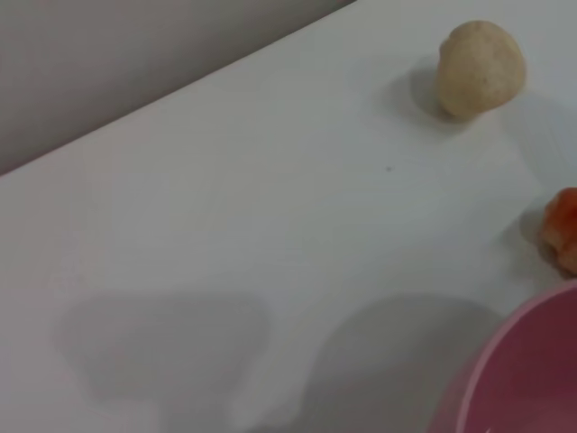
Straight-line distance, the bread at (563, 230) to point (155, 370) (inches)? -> Roughly 9.2 inches in a straight line.
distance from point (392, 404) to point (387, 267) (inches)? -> Just about 3.0 inches.
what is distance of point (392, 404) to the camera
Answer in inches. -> Maybe 10.9 inches.
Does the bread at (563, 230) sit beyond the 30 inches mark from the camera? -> No
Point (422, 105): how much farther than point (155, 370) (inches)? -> 4.3 inches more distance.
